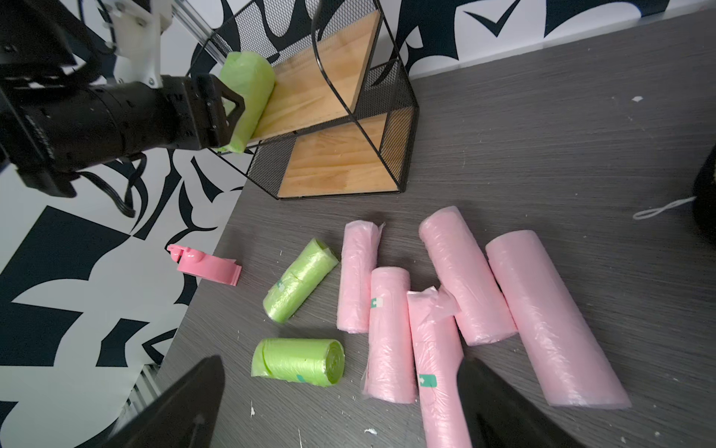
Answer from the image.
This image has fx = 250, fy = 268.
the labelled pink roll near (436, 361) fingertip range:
187 mm.
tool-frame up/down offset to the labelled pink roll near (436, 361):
Down by 131 mm.
